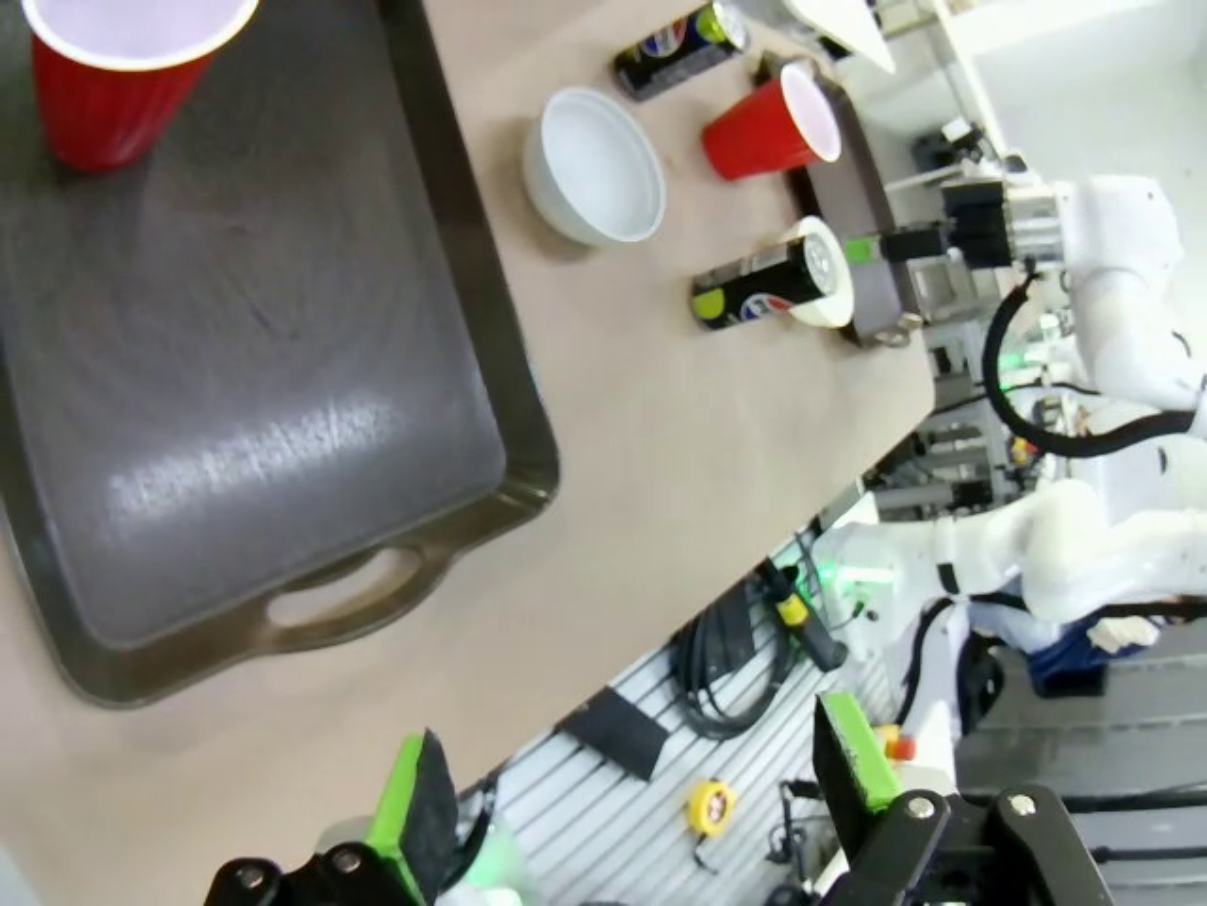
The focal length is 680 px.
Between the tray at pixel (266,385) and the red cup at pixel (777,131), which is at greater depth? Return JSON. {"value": "red cup"}
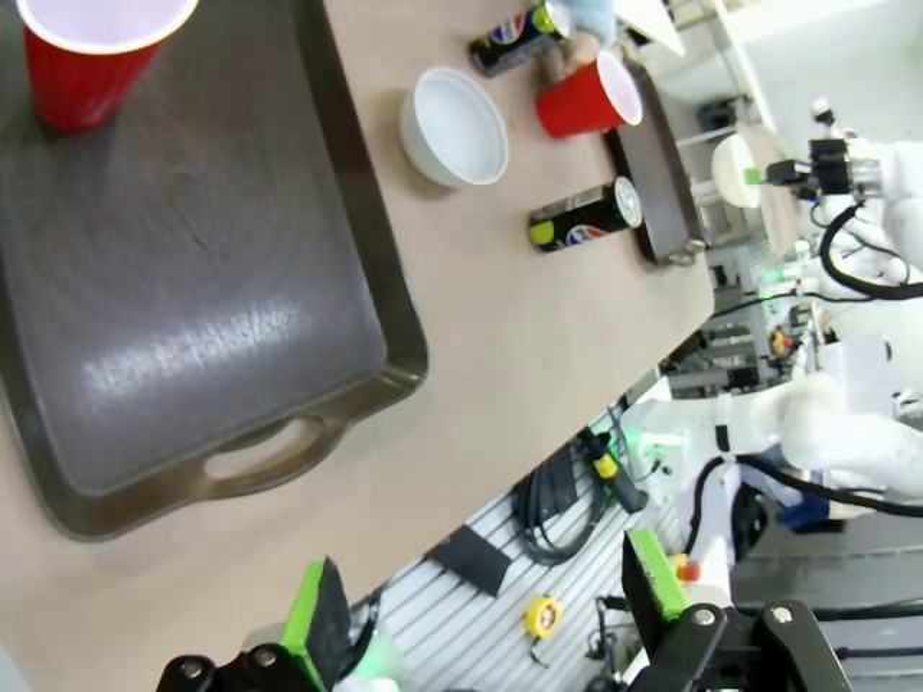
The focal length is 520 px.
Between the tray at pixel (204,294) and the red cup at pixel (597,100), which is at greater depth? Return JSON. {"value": "red cup"}
